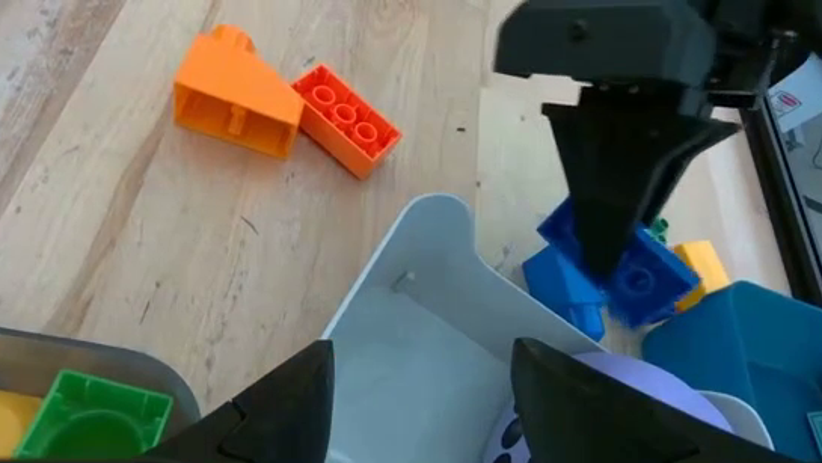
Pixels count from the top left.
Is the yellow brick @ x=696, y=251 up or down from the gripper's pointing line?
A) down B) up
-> A
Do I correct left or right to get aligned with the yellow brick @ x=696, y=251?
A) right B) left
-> A
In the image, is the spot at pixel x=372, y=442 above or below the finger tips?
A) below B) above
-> A
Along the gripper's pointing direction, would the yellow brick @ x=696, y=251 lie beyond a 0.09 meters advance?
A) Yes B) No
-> A
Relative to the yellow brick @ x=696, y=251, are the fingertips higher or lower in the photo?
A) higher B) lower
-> B
